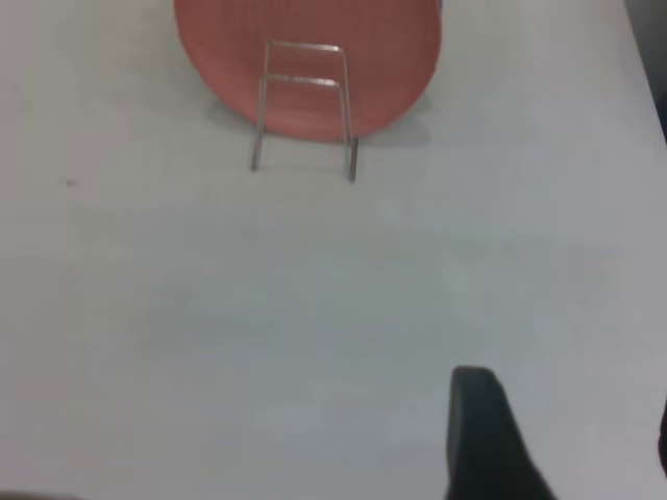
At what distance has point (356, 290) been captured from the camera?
1.614 ft

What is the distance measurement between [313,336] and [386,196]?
0.478 ft

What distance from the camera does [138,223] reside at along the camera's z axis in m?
0.518

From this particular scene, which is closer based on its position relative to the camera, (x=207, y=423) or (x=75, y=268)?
(x=207, y=423)

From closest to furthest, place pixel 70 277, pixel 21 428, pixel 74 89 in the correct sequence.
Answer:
pixel 21 428 → pixel 70 277 → pixel 74 89

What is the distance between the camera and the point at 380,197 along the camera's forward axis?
0.541m

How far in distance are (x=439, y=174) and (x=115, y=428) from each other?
0.330m

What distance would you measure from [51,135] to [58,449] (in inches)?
11.10

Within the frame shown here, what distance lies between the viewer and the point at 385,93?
532 mm

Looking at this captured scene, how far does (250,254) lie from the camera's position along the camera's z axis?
1.660ft

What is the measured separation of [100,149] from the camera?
1.832 ft

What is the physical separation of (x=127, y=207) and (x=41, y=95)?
15.9 cm

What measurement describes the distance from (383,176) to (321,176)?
2.11 inches

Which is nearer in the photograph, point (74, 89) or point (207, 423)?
point (207, 423)

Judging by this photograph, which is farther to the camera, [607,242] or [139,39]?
[139,39]

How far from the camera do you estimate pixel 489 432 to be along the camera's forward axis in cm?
9.8

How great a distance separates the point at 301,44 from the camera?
0.518m

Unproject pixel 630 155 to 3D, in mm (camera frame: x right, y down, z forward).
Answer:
(271, -89, 573)

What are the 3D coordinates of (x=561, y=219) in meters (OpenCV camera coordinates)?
(0.195, -0.030, 0.534)

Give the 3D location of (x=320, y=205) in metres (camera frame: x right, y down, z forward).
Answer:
(-0.006, -0.042, 0.534)

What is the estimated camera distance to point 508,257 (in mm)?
512

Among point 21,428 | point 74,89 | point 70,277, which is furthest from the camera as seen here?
point 74,89
